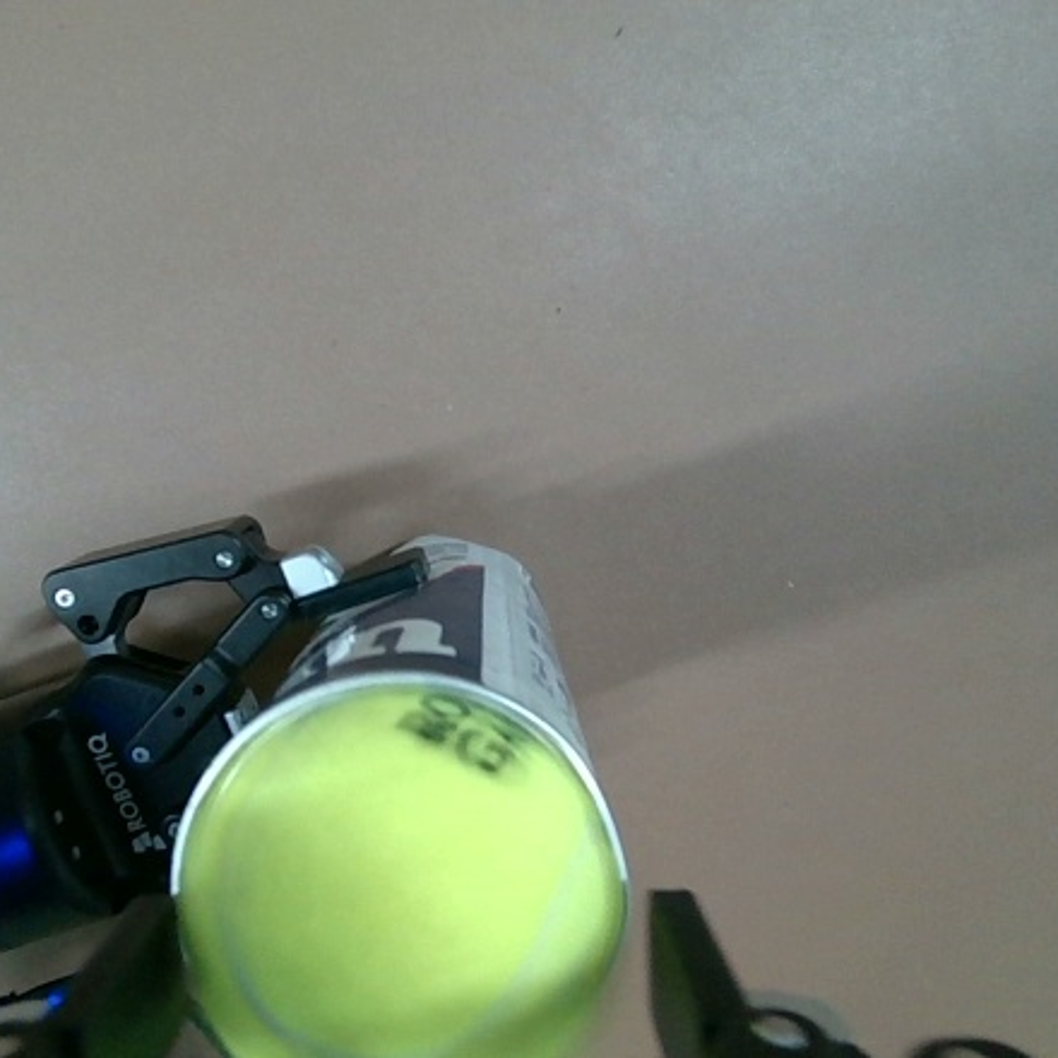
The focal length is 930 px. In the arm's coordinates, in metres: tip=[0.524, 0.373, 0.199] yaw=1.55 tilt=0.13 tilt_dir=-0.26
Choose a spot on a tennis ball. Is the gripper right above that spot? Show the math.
Tennis ball: at (400, 876)
Going straight down, the gripper lands at: (416, 919)
Offset right in the image: about 0.000 m
Offset up in the image: about 0.021 m
Image right, in the arm's axes = (cos(yaw), sin(yaw)) = (cos(1.55), sin(1.55)) = (0.021, 1.000)
Image up, in the arm's axes = (-sin(yaw), cos(yaw)) = (-1.000, 0.021)
Move = offset right * image right + offset up * image up = 0.000 * (0.021, 1.000) + 0.021 * (-1.000, 0.021) = (-0.021, 0.000) m
Goal = tip + move = (0.524, 0.373) + (-0.021, 0.000) = (0.503, 0.373) m
Distance to move = sqrt((-0.021)^2 + 0.000^2) = 0.021 m
Lined up (within 0.02 m)? 0.021 >= 0.02, so no
